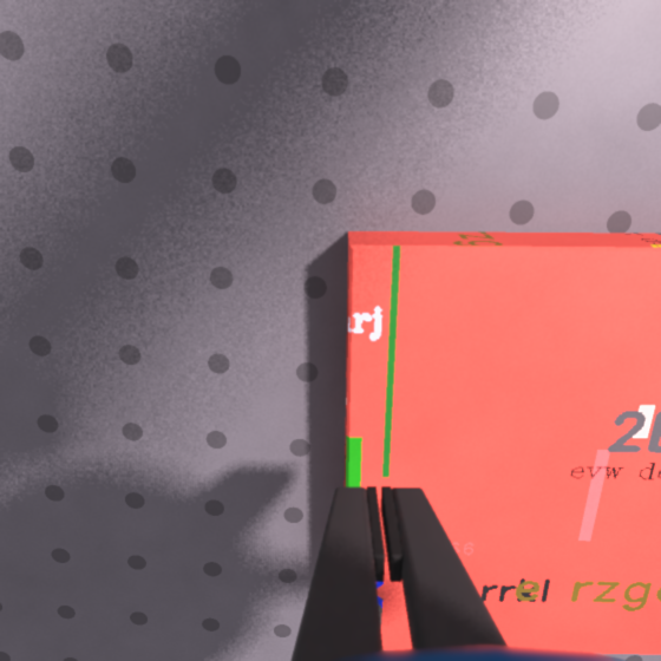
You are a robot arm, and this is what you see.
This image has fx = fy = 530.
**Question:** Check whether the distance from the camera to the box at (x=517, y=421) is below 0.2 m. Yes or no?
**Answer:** yes

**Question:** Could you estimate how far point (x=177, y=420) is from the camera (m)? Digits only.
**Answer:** 0.164

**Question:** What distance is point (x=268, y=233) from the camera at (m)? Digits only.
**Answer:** 0.143

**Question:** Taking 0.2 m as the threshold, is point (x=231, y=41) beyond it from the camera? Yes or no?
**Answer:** no

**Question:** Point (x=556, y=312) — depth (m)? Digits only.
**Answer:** 0.128

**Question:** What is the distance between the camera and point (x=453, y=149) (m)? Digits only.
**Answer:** 0.135

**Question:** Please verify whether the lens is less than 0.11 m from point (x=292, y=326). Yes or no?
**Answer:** no

